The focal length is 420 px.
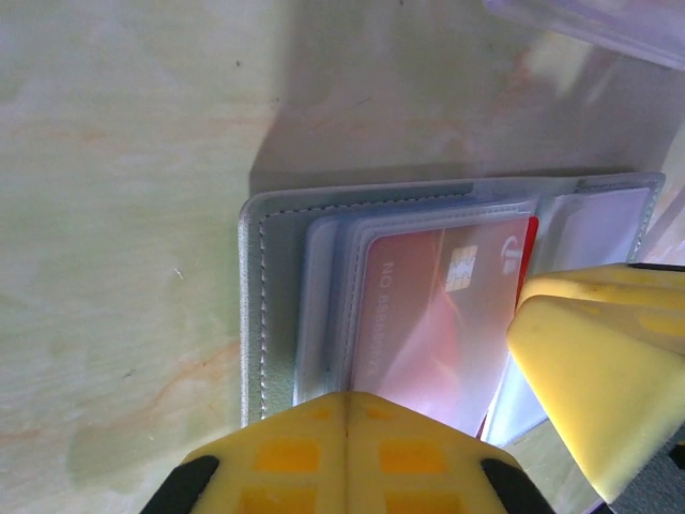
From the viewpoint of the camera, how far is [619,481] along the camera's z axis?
81 millimetres

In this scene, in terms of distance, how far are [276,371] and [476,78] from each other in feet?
0.252

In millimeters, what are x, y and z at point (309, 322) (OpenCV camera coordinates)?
(-7, 13, 84)

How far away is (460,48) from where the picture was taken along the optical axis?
8.7 centimetres

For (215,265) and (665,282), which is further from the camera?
(665,282)

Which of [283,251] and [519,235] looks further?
[519,235]

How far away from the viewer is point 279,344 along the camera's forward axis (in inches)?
3.37

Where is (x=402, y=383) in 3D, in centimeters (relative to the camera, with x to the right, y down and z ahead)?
(1.5, 3.1, 10.2)

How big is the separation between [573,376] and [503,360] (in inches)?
1.39

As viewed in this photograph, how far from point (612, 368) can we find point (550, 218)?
0.048 m

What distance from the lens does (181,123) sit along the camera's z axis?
0.064m

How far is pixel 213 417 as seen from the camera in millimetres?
90

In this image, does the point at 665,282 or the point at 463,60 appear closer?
the point at 463,60

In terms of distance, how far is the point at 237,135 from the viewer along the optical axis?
0.069 meters

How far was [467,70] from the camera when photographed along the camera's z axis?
0.295ft

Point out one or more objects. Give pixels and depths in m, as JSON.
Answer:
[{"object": "credit card", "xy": [439, 321], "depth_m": 0.100}]

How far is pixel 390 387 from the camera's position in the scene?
99 mm

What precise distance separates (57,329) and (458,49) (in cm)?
9.0
